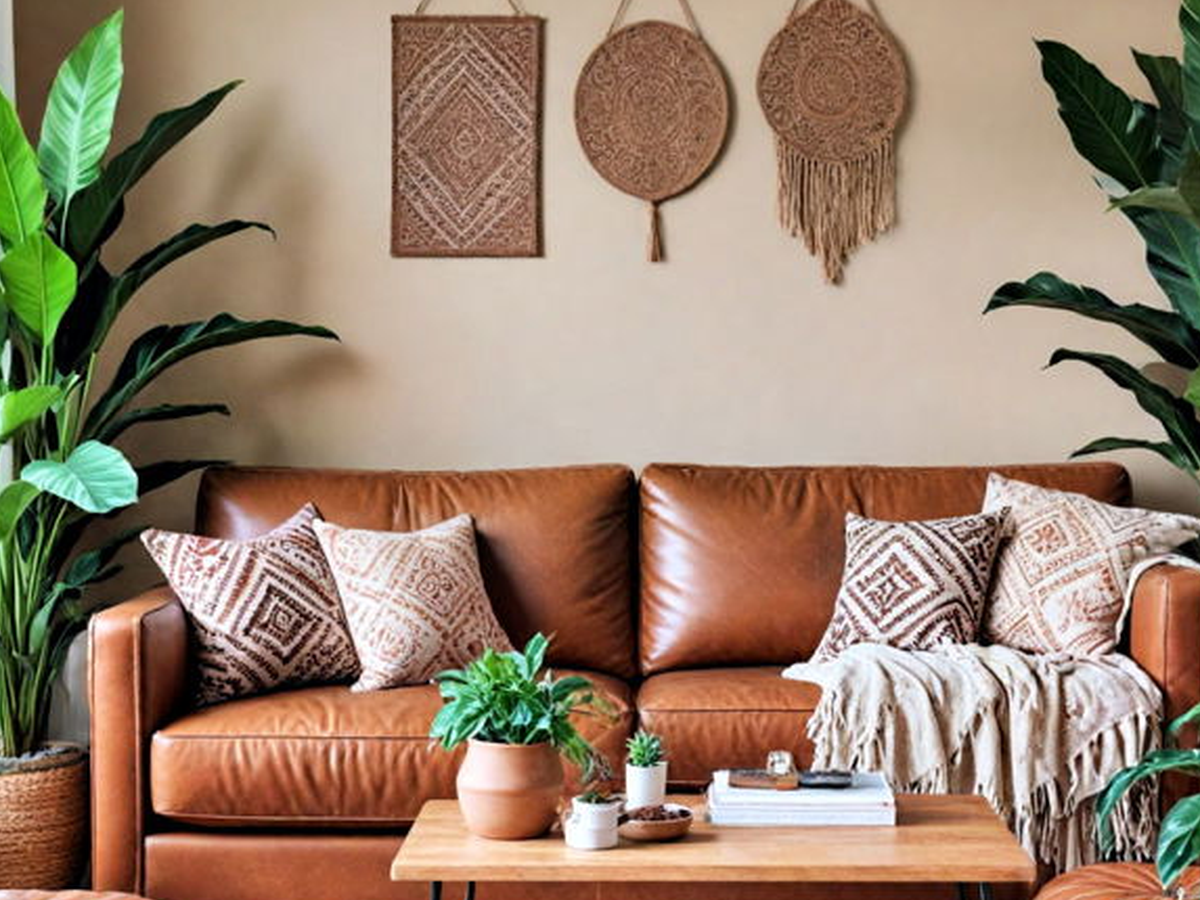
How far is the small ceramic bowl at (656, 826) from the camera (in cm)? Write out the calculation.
Endpoints: (619, 832), (693, 818)
Real size ~ 11.4 cm
Apparent size = sqrt((693 - 619)**2 + (832 - 818)**2) = 75 px
Focal length ~ 1670 px
Depth = focal length * real size / apparent size = 1670 * 11.4 / 75 = 253.8 cm
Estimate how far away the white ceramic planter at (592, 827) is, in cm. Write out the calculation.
Endpoints: (562, 823), (620, 823)
Real size ~ 8.5 cm
Apparent size = 620 - 562 = 58 px
Depth = focal length * real size / apparent size = 1670 * 8.5 / 58 = 244.7 cm
